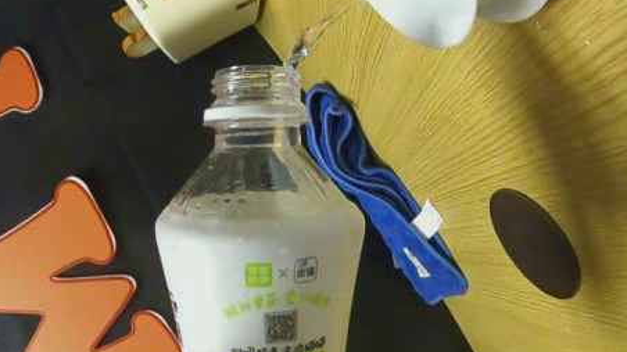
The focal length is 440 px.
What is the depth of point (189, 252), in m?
0.100
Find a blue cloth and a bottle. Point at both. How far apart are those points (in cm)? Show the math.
Blue cloth: at (355, 157), depth ≈ 50.3 cm
Bottle: at (257, 226), depth ≈ 9.7 cm
Difference in the image plane ≈ 13.3 cm
Depth difference = 50.3 − 9.7 = 40.6 cm
Distance = √(difference in the image plane² + depth difference²) = √(13.3² + 40.6²) = 42.7 cm
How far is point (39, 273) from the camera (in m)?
0.599
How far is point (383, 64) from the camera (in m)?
0.328
